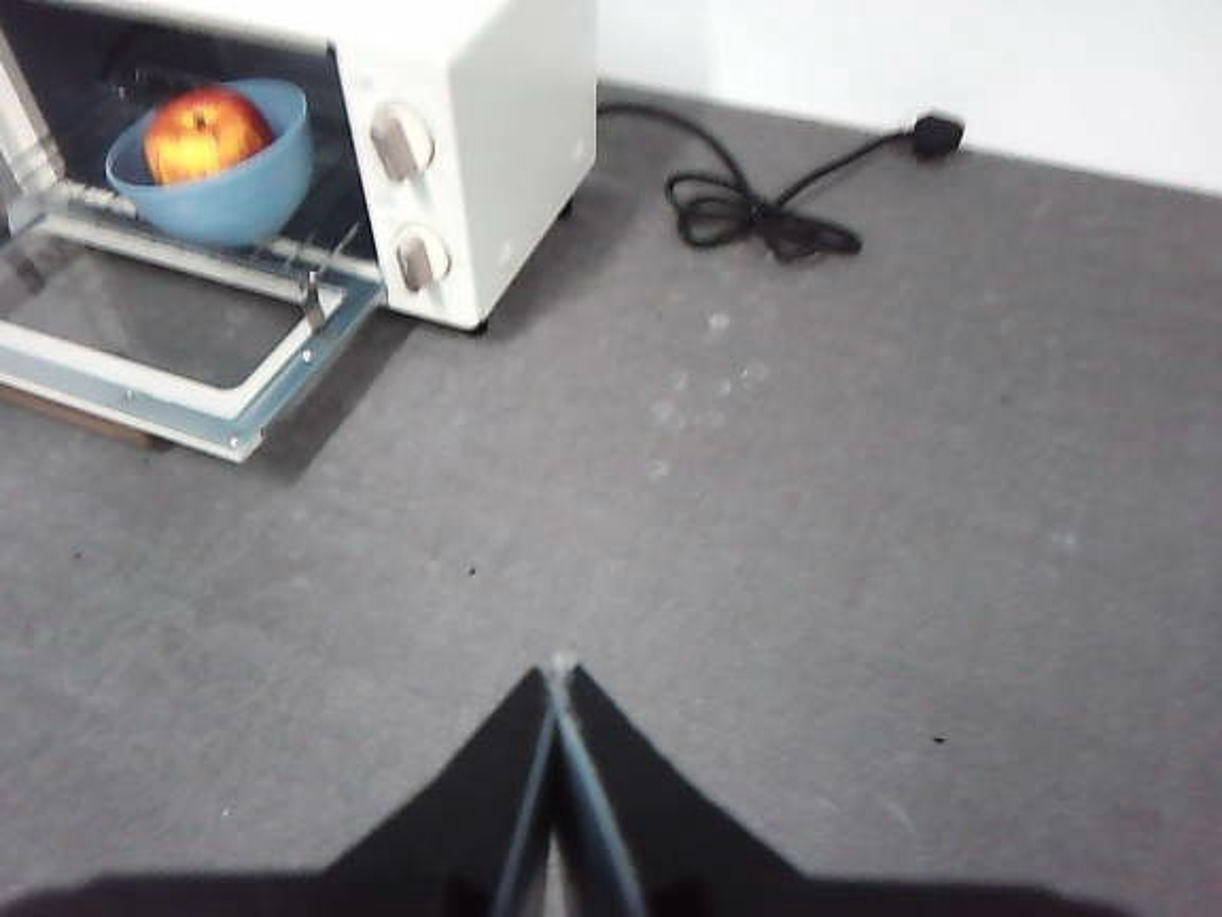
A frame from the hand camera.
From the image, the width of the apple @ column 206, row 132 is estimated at 6.7 cm.
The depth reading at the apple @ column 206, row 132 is 53.1 cm.
